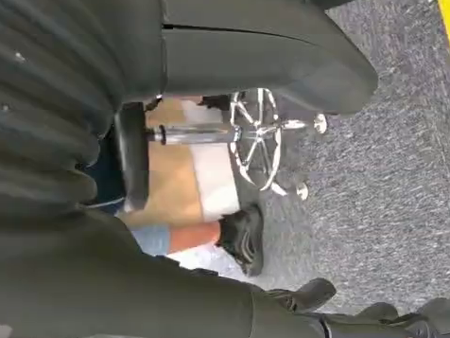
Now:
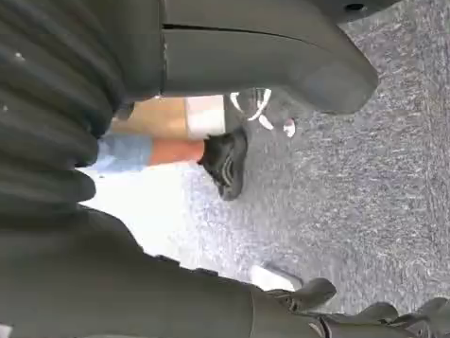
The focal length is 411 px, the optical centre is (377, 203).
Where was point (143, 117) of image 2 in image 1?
[158, 207]
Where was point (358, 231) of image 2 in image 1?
[389, 280]
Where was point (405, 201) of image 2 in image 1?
[432, 238]
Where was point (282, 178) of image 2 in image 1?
[302, 243]
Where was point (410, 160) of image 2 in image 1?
[430, 195]
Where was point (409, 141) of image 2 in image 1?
[426, 177]
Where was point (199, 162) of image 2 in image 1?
[218, 243]
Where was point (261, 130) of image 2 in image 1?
[274, 198]
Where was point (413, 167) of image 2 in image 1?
[435, 201]
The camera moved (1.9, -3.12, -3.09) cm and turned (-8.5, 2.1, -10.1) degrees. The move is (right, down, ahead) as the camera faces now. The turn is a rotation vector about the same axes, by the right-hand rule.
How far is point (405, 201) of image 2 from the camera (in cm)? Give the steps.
Same point in image 1: (432, 238)
Lens distortion: small
With the camera's turn undone = (432, 238) rotated by (8.5, -2.1, 10.1) degrees = (415, 185)
Disparity in y = 185 − 201 = -16 px
Pixels from centre = 185 − 203 = -18 px
Depth = (focal length × move down − pixels from centre × move ahead) / disparity = (411 × (-3.12) − (-18) × (-3.09)) / (-16) = (-1282.32 − 55.62) / (-16) = -1337.94 / (-16) = 83.6 cm
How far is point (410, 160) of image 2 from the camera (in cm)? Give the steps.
Same point in image 1: (430, 195)
Lens distortion: small
With the camera's turn undone = (430, 195) rotated by (8.5, -2.1, 10.1) degrees = (421, 142)
Disparity in y = 142 − 160 = -18 px
Pixels from centre = 142 − 203 = -61 px
Depth = (focal length × move down − pixels from centre × move ahead) / disparity = (411 × (-3.12) − (-61) × (-3.09)) / (-18) = (-1282.32 − 188.49) / (-18) = -1470.81 / (-18) = 81.7 cm
